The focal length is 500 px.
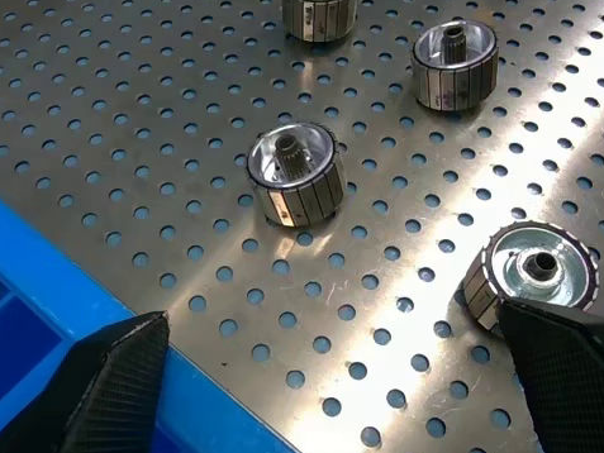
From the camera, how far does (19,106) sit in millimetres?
259

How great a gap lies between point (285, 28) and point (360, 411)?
0.201 meters

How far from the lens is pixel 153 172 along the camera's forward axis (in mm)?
231

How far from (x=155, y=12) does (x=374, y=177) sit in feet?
0.562

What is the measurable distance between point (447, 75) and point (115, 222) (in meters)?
0.161

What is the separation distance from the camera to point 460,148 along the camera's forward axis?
0.771 ft

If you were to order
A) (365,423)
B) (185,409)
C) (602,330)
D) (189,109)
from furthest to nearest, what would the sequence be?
(189,109)
(365,423)
(185,409)
(602,330)

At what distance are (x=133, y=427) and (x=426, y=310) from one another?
134 mm

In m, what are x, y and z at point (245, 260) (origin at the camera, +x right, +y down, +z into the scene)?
(-0.023, 0.014, 0.204)

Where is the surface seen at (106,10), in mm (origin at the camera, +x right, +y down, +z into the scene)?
(-115, -128, 296)

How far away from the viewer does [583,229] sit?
0.691ft

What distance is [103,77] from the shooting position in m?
0.267

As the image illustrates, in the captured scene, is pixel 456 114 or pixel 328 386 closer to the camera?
pixel 328 386

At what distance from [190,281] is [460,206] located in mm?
118

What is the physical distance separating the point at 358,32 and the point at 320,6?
0.123ft

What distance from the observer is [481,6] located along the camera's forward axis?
28.7cm

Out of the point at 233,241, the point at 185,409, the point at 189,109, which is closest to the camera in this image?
the point at 185,409

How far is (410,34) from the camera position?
275 millimetres

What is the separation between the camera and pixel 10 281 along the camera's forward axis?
11.6cm

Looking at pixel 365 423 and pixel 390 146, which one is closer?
pixel 365 423

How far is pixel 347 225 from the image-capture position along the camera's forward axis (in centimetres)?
21.3

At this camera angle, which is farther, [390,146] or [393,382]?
[390,146]

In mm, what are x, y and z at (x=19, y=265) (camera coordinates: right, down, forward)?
(-69, 9, 119)
